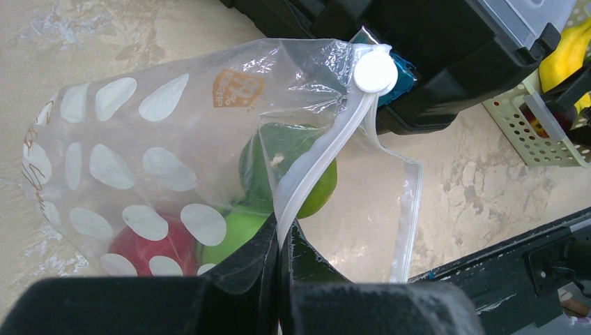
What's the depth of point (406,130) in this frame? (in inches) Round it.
12 inches
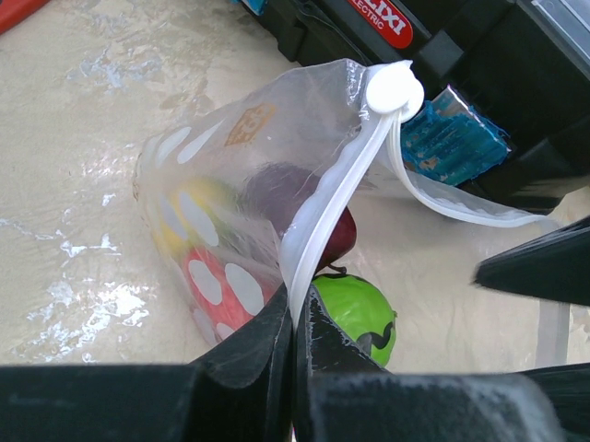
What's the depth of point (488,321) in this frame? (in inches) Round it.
16 inches
